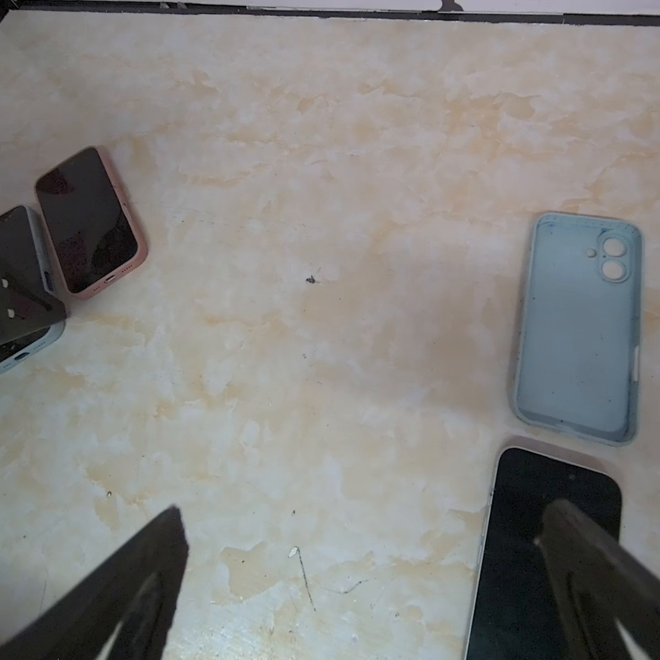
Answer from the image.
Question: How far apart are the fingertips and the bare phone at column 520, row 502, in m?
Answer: The fingertips are 0.167 meters from the bare phone at column 520, row 502.

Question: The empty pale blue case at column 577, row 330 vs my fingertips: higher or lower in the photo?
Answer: In the photo, the empty pale blue case at column 577, row 330 appears higher than the fingertips.

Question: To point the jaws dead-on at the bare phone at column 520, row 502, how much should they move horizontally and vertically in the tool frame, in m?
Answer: The alignment correction needed for the bare phone at column 520, row 502 in the end effector's frame is 0.092 meters right and 0.105 meters down.

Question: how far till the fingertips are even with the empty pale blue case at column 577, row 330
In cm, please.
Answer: 16.6 centimeters ahead.

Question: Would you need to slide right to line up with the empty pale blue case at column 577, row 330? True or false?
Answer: true

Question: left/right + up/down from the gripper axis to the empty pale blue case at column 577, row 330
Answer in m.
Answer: To line the gripper up with the empty pale blue case at column 577, row 330 in its own frame, it should move 0.146 meters right and 0.035 meters down.

